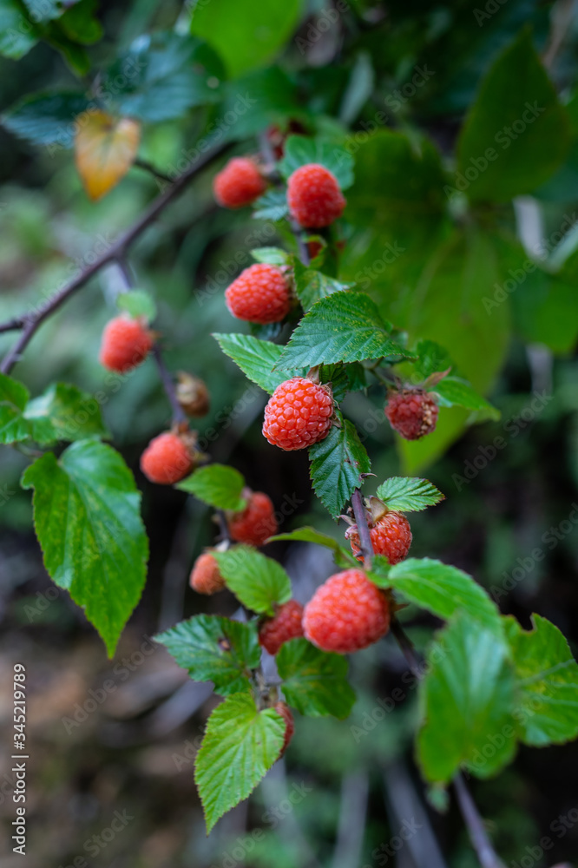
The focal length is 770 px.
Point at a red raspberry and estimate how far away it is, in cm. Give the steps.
Pixel: (346, 614)
Opposite edges: (305, 637), (382, 592)
Apparent span = √((382 − 305)² + (637 − 592)²) = 89 px
Physical span ≈ 1.6 cm
Depth = focal length × physical span / apparent span = 770 × 1.6 / 89 = 13.8 cm
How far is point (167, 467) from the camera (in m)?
0.201
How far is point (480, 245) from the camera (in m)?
0.263
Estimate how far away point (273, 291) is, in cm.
16.4
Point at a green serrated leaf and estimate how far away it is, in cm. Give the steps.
Pixel: (91, 532)
Opposite edges: (68, 447), (112, 654)
Apparent span = √((112 − 68)² + (654 − 447)²) = 212 px
Physical span ≈ 5.2 cm
Depth = focal length × physical span / apparent span = 770 × 5.2 / 212 = 18.9 cm
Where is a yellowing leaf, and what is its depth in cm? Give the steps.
Pixel: (105, 151)
Opposite edges: (90, 197), (121, 118)
Apparent span = √((121 − 90)² + (197 − 118)²) = 85 px
Physical span ≈ 2.7 cm
Depth = focal length × physical span / apparent span = 770 × 2.7 / 85 = 24.5 cm
